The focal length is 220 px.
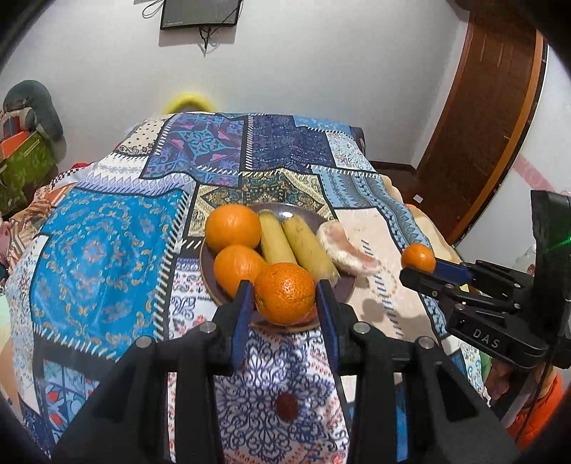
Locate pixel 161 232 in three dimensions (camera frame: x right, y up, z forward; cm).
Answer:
(-16.0, -0.3, 25.0)

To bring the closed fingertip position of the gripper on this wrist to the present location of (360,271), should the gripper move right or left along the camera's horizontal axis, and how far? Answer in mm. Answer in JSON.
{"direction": "right", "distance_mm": 87}

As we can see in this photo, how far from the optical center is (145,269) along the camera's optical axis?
0.734ft

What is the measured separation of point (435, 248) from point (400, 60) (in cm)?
161.3

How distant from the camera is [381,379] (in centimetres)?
5.0

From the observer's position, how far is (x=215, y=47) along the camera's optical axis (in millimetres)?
818

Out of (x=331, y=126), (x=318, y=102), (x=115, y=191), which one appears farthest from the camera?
(x=318, y=102)

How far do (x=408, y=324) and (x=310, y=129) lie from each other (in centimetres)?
50.6

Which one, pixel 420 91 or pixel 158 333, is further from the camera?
pixel 420 91

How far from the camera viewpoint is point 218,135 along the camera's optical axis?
469 mm

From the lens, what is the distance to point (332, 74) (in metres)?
1.13

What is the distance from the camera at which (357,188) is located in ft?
1.51

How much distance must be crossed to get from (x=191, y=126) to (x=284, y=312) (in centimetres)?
49.6

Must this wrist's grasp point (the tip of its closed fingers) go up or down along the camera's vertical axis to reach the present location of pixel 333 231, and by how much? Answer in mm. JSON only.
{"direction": "up", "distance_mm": 33}

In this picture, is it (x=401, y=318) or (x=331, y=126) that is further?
(x=331, y=126)

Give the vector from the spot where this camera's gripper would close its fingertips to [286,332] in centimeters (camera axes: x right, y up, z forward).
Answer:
(0.1, -7.2, 8.2)

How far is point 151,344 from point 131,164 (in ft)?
1.34

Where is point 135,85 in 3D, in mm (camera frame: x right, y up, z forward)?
(-820, 790, 785)

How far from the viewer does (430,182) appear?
1.79 metres

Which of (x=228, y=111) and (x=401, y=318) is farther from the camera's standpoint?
(x=228, y=111)

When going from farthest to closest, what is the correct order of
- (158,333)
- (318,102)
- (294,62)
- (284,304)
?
(318,102), (294,62), (158,333), (284,304)

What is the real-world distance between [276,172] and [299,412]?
384mm

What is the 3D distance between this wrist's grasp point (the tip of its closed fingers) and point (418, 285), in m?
0.11

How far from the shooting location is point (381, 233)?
0.35m

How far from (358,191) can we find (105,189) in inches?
19.62

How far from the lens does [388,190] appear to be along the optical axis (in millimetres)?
497

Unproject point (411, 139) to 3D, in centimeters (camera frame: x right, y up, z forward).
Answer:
(121.9, 88.6, 175.4)
